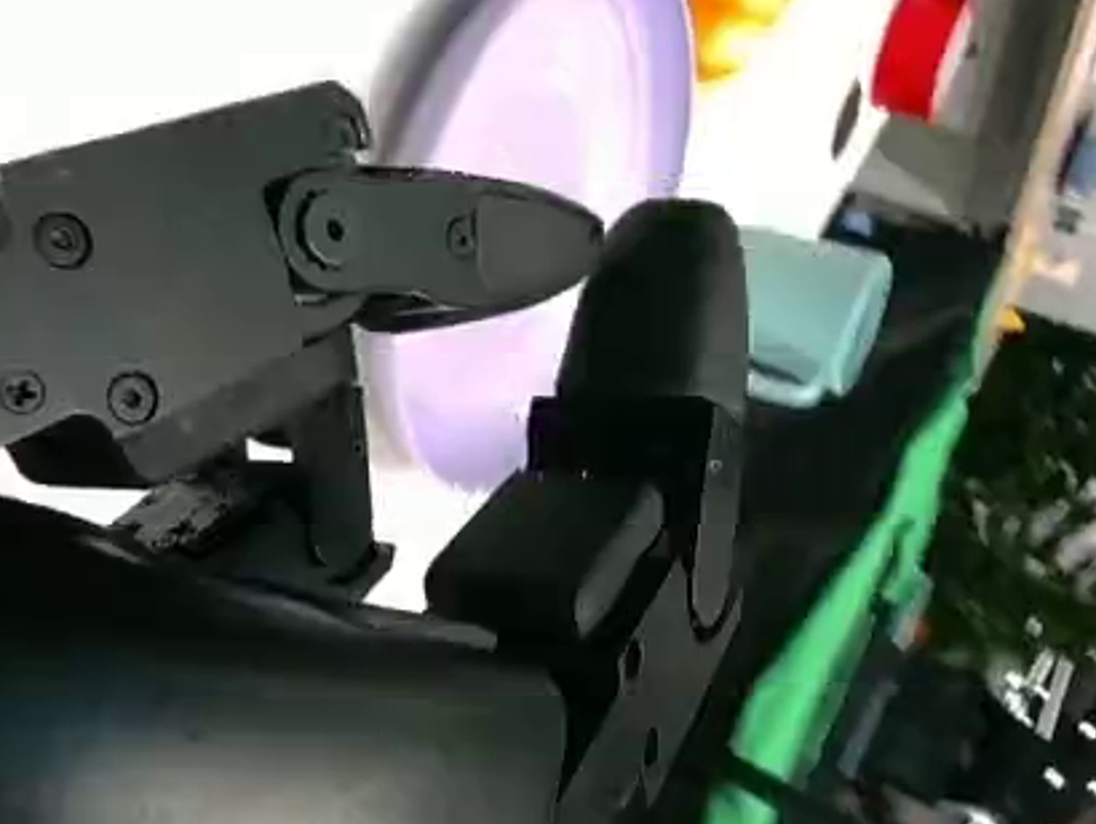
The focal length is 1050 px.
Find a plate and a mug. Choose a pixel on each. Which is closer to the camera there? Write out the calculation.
Plate: pixel (543, 145), depth: about 38.4 cm
Mug: pixel (808, 319), depth: about 56.1 cm
Depths: 38.4 < 56.1
Closer to the camera: plate
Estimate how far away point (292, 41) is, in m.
0.256
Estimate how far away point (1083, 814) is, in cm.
453.4
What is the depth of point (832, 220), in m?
1.252
